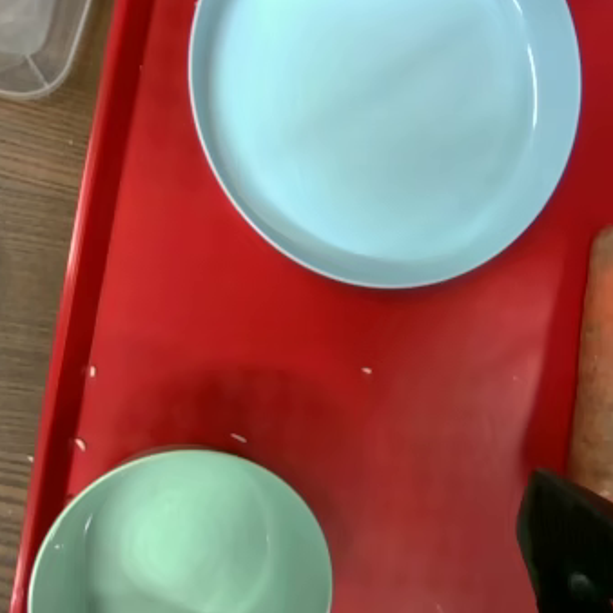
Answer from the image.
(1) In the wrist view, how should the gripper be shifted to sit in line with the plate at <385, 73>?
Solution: Move the gripper 2.7 in right and 1.7 in up.
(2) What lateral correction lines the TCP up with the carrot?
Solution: Probably 6.9 in right.
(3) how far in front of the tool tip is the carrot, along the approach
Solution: About 5.5 in, forward only.
